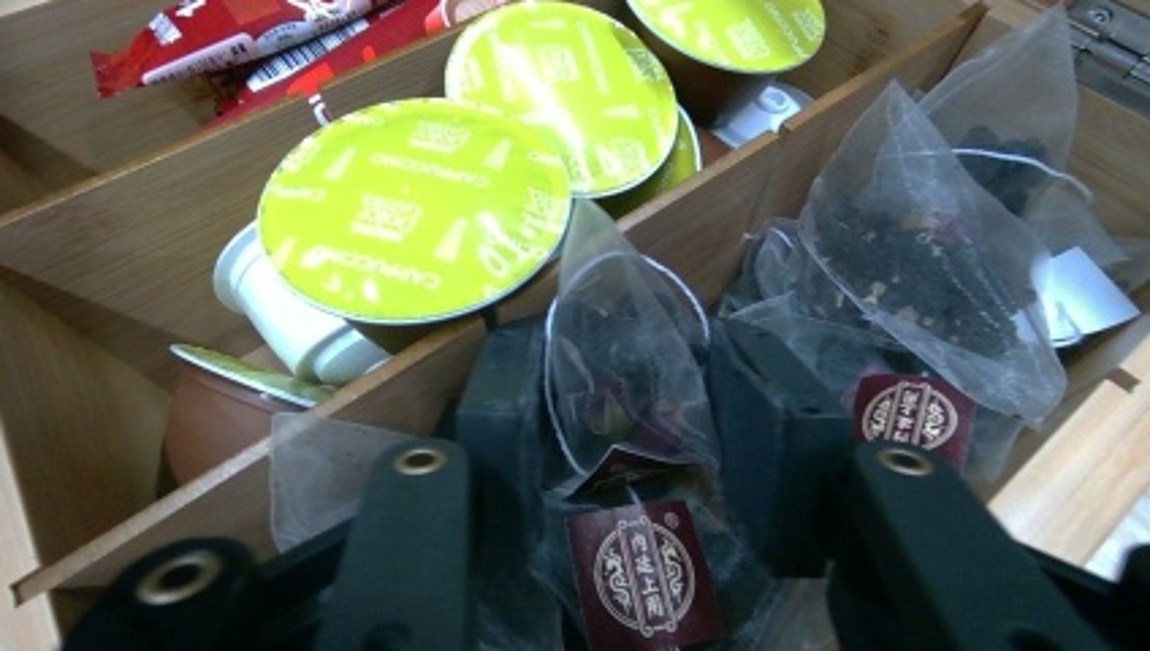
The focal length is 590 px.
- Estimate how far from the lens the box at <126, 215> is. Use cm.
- Around 11.7 centimeters
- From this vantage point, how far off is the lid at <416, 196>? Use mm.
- Around 100 millimeters
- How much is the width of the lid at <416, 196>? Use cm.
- Around 5.2 centimeters
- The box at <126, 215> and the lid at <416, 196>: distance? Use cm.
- Around 6.6 centimeters
